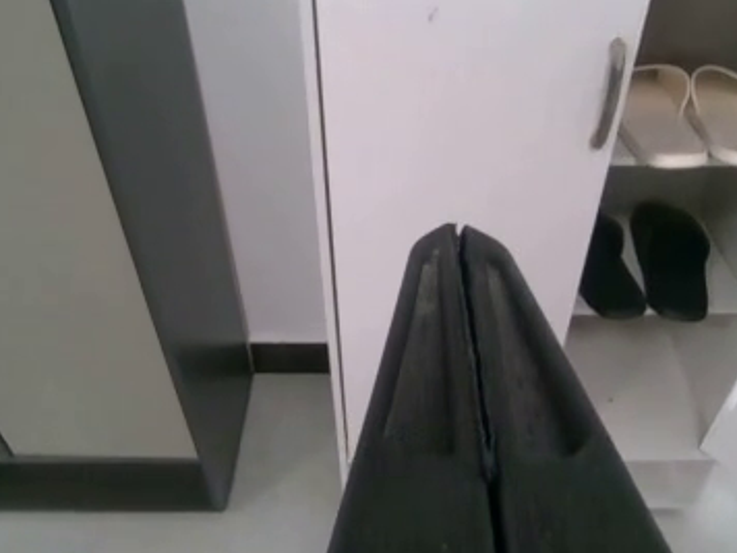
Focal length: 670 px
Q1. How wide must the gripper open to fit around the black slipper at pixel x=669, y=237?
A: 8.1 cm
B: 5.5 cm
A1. A: 8.1 cm

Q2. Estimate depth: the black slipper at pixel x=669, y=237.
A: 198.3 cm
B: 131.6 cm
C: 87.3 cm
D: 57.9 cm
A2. C: 87.3 cm

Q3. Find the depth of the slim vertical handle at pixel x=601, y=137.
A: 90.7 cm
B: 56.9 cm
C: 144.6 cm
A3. B: 56.9 cm

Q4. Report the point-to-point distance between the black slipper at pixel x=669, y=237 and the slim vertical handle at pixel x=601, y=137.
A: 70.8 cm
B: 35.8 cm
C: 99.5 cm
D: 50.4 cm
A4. B: 35.8 cm

